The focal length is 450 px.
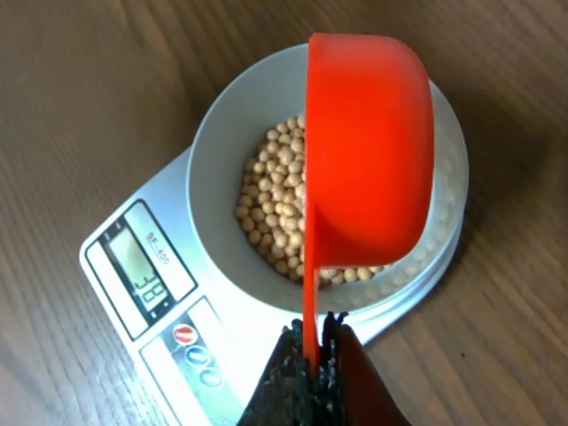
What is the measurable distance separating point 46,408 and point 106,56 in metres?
0.244

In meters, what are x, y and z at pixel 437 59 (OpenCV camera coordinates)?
(0.094, -0.094, 0.269)

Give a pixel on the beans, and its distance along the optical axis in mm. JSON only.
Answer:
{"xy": [274, 206], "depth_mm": 225}

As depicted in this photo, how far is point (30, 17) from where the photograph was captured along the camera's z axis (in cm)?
36.1

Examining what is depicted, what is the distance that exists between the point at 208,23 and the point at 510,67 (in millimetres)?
201

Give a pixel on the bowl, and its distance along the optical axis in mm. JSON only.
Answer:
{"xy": [223, 136], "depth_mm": 217}

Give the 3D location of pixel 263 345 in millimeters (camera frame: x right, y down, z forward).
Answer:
(-11, 71, 245)

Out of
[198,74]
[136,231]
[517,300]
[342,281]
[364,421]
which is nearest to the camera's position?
[364,421]

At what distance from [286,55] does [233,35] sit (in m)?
0.124

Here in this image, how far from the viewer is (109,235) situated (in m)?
0.286

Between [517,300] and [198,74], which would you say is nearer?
[517,300]

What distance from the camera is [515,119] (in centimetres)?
25.1

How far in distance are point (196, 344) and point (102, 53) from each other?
223mm

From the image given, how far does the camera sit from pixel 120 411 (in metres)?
0.284

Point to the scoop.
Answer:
(367, 150)

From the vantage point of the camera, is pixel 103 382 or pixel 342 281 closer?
pixel 342 281

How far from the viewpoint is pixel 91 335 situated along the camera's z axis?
298 mm

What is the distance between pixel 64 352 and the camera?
301 mm

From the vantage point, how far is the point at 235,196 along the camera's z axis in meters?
0.228

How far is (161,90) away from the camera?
317 millimetres
